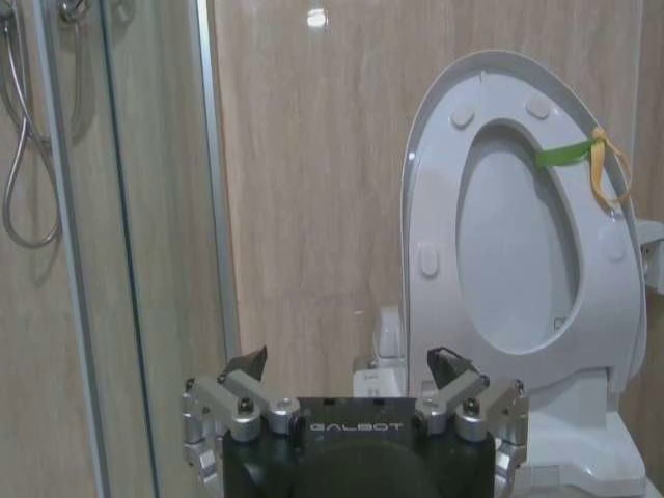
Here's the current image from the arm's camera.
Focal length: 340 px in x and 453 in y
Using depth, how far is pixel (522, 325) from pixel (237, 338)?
67.9 centimetres.
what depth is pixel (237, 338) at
91.2 centimetres.
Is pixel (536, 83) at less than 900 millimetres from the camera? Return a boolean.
True
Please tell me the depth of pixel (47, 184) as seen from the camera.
86.8 centimetres.
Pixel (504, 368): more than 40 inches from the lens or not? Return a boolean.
False
